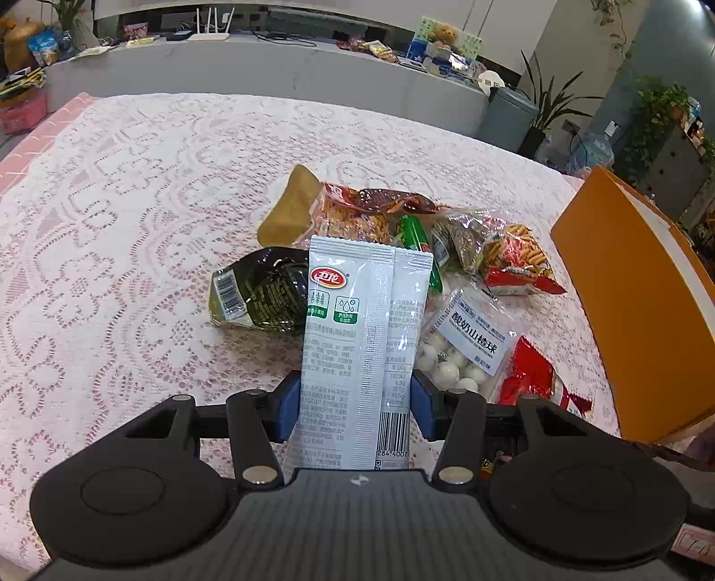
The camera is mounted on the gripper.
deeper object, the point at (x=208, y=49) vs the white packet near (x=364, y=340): The point at (x=208, y=49).
